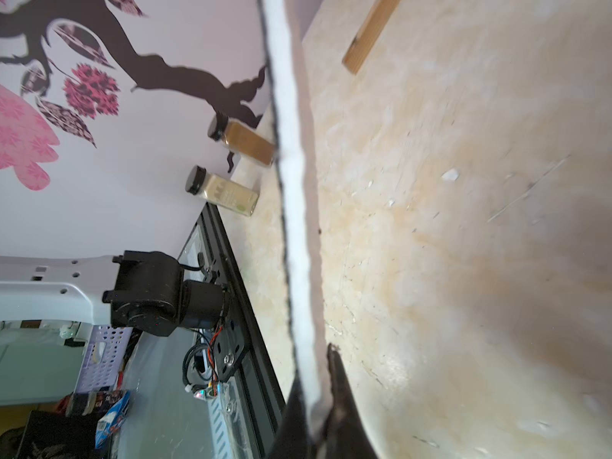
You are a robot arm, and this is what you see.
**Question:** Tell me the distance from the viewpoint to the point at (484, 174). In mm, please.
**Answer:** 185 millimeters

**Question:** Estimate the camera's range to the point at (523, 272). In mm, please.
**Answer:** 154 millimeters

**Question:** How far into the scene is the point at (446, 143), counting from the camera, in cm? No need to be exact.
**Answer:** 21 centimeters

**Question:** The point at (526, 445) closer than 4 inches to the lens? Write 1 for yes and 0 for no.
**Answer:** 0

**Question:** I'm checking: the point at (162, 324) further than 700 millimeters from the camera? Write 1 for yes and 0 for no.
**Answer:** 0

